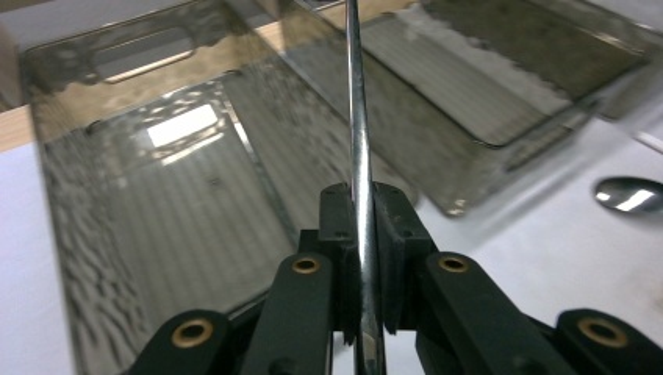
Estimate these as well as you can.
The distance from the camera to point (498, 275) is 21.6 centimeters.
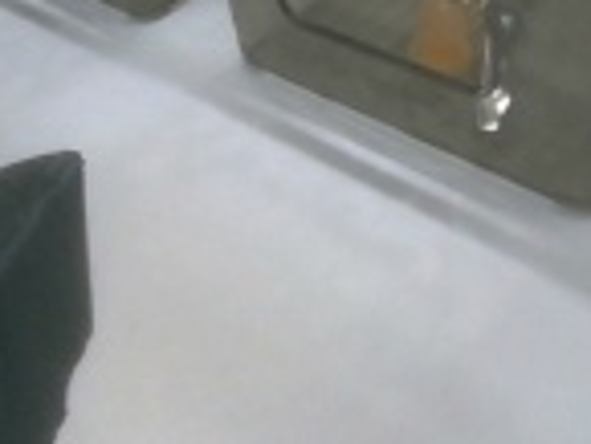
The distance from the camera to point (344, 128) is 29.8 centimeters.
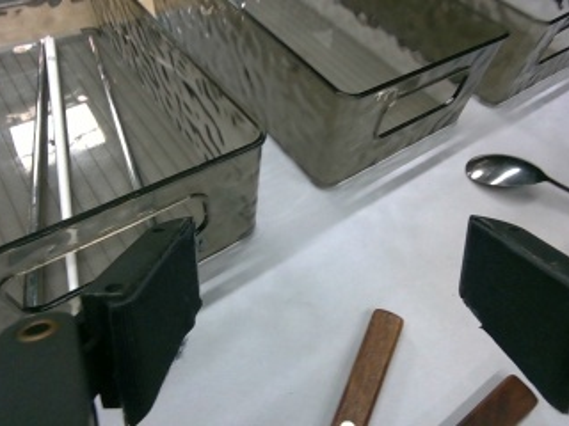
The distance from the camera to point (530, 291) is 7.5 centimeters.
